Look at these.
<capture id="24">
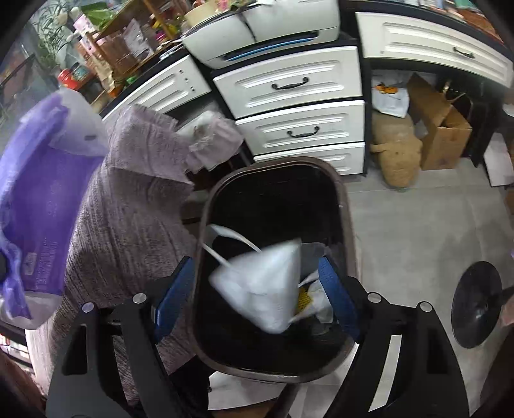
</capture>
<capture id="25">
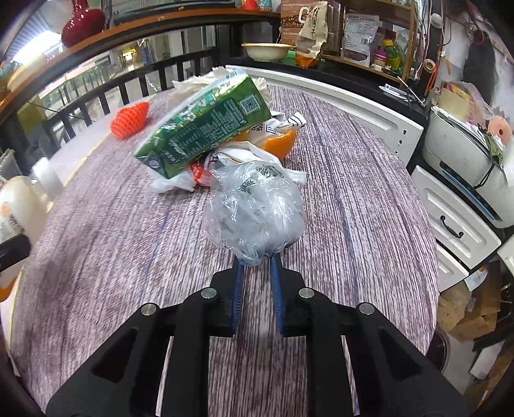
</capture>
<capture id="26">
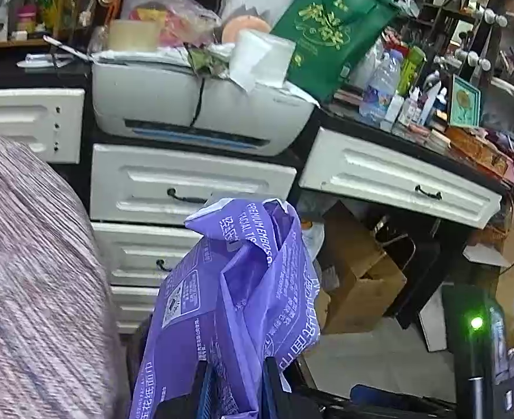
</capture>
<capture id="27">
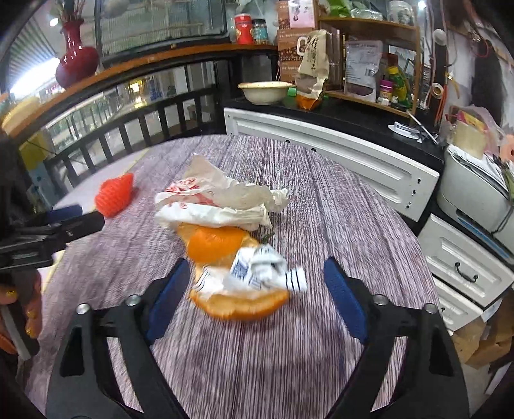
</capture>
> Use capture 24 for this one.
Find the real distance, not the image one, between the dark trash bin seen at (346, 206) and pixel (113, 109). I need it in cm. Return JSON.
{"answer_cm": 89.2}
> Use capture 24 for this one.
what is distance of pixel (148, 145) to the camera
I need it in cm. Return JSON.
{"answer_cm": 25.8}
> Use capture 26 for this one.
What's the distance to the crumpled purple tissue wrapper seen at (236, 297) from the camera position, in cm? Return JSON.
{"answer_cm": 12.7}
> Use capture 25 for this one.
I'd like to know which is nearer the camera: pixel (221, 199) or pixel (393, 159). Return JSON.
{"answer": "pixel (221, 199)"}
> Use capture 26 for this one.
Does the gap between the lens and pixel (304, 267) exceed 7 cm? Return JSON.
{"answer": true}
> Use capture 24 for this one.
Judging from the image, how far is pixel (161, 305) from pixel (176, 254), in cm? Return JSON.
{"answer_cm": 19.2}
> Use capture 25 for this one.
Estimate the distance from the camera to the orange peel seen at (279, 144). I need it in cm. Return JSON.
{"answer_cm": 17.3}
